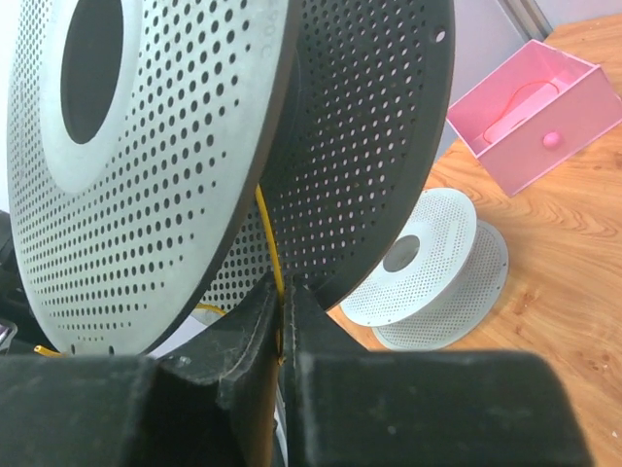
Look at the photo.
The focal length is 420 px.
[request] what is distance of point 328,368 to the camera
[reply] 3.3cm.
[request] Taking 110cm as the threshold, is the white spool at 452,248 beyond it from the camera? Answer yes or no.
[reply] No.
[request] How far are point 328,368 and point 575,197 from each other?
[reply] 50.5cm.
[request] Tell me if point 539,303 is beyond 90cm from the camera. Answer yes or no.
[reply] No.
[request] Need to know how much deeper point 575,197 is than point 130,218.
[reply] 33.8cm.
